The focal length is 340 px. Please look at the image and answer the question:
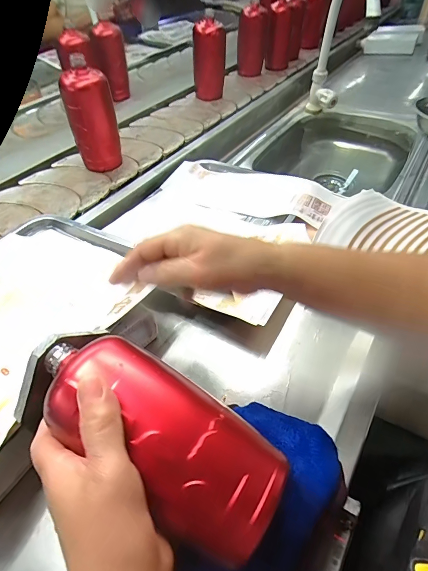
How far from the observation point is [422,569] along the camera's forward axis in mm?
178

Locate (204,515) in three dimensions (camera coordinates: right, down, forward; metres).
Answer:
(-0.005, 0.135, 0.199)

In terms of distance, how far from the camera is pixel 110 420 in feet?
0.642

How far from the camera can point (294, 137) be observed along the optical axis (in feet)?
3.151

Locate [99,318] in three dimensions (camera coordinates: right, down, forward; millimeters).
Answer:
(-127, 36, 376)

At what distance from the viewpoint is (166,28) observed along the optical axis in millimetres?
1459

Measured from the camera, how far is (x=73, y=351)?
10.47 inches

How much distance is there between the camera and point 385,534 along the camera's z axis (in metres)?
0.314

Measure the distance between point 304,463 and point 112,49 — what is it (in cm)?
100.4

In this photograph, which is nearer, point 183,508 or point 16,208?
point 183,508

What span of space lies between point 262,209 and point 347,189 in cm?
30.3

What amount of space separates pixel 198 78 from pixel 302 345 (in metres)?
0.876

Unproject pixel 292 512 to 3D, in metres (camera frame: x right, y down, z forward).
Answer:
(0.056, 0.161, 0.241)

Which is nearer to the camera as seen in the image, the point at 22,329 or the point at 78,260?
the point at 22,329

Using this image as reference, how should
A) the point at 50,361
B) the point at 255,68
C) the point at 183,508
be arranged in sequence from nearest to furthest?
the point at 183,508 → the point at 50,361 → the point at 255,68

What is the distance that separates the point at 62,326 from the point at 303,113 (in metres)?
0.856

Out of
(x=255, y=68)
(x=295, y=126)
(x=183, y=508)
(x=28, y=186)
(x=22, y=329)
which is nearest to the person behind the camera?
(x=183, y=508)

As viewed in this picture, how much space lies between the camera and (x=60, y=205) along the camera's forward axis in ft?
1.928

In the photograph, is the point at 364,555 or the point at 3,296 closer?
the point at 364,555

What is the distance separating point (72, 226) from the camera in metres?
0.494

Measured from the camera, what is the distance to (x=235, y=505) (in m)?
0.201

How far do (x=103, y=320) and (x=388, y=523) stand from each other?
0.343 metres

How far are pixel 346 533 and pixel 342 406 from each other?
14.7 centimetres
